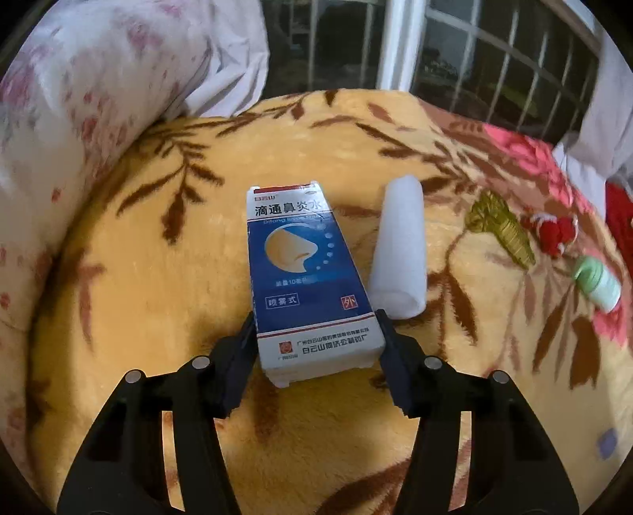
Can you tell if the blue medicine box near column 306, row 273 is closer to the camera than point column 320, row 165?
yes
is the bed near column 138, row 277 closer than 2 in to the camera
no
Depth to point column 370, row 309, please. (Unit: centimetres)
10.1
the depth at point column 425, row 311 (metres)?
0.136
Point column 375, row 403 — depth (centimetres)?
10.5
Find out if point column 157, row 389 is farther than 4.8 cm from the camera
yes
